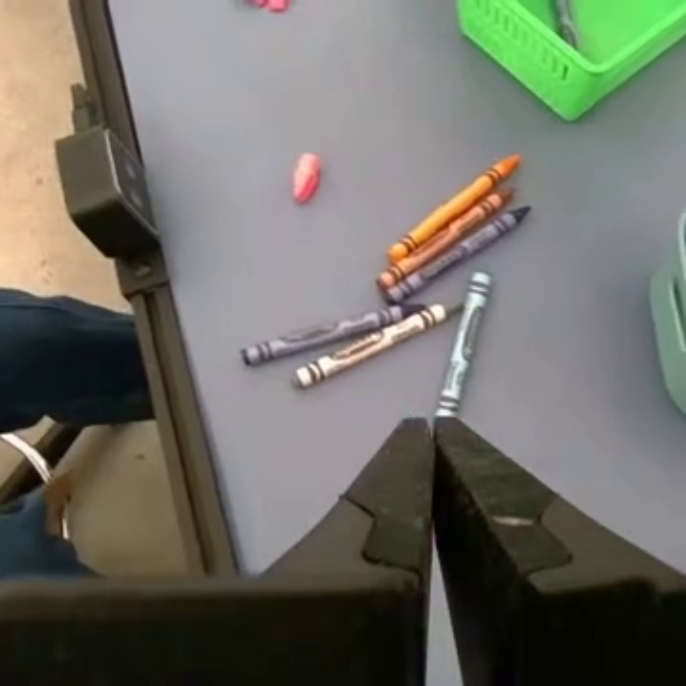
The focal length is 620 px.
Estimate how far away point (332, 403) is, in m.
0.296
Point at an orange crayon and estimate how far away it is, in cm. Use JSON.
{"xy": [502, 170], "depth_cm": 32.9}
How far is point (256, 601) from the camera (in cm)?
3.5
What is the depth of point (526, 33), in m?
0.306
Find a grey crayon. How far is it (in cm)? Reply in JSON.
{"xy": [505, 221], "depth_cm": 32.1}
